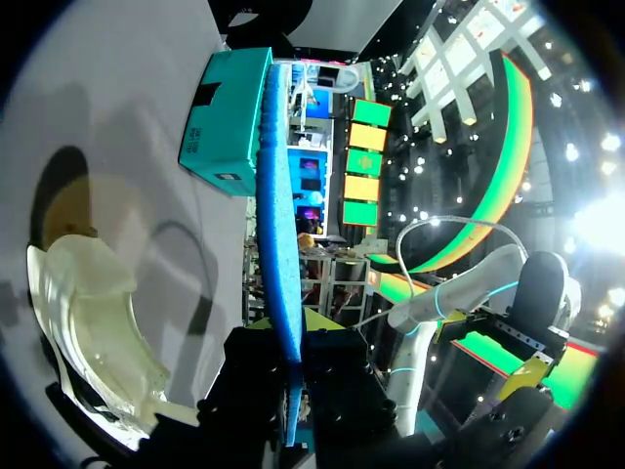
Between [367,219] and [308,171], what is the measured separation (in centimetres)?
253.3

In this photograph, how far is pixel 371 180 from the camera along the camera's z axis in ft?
21.513

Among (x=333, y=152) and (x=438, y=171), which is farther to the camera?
(x=333, y=152)

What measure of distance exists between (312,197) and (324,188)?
50.3 centimetres

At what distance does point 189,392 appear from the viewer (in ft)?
1.058

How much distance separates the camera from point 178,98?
0.837ft

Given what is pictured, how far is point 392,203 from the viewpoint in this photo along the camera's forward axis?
645.2 centimetres

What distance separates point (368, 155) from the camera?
641.0 cm

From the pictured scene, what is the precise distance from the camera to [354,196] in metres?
6.622

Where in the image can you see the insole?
(278, 225)

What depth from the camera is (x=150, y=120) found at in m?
0.206

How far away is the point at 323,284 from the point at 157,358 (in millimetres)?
2252

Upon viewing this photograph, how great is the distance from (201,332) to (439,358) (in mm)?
5387

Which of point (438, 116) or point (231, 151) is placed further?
point (438, 116)

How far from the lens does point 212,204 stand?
511 millimetres

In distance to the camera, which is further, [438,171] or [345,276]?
[438,171]

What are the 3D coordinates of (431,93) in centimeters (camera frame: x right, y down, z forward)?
(330.4, -371.2, 375.5)

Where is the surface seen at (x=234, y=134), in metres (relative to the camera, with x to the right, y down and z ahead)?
(-0.124, -0.174, 0.317)
